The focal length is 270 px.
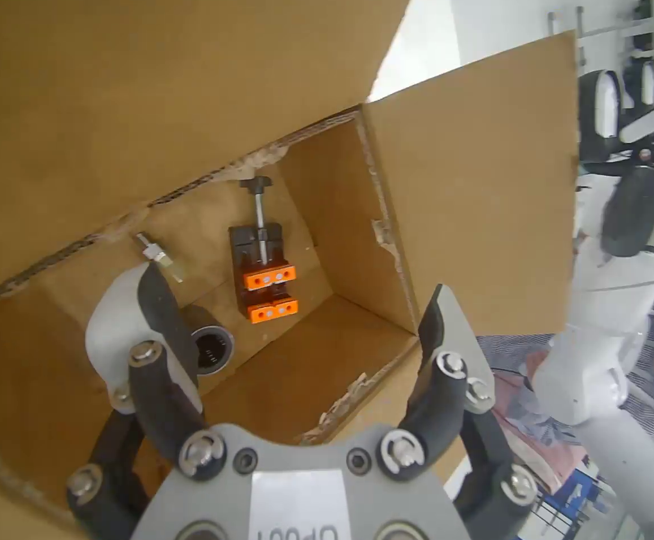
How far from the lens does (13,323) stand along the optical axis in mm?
192

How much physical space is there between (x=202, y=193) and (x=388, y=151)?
0.637 ft

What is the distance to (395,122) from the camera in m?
0.195

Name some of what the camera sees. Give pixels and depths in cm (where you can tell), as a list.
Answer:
- orange-and-black vise [263,273]: 28.9 cm
- small metal bolt [161,256]
- black cylinder [212,348]: 26.5 cm

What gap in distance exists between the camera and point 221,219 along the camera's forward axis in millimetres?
296

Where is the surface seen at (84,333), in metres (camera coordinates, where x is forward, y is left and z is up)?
(0.246, 0.243, -0.064)

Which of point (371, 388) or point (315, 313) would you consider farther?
point (315, 313)

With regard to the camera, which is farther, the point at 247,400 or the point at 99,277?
the point at 247,400

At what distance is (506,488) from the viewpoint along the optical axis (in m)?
0.065

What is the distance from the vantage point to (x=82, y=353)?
0.248 meters

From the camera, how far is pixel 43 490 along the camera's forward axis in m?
0.132

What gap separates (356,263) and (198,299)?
0.610 feet

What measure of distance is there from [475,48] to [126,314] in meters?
1.980

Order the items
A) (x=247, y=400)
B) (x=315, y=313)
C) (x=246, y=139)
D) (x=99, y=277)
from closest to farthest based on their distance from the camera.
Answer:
(x=246, y=139) → (x=99, y=277) → (x=247, y=400) → (x=315, y=313)

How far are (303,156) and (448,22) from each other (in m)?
0.386

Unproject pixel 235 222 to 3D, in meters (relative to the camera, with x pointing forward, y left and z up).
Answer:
(0.306, 0.105, 0.055)

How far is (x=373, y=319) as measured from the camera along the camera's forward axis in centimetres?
33.6

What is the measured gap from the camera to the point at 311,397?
0.275 meters
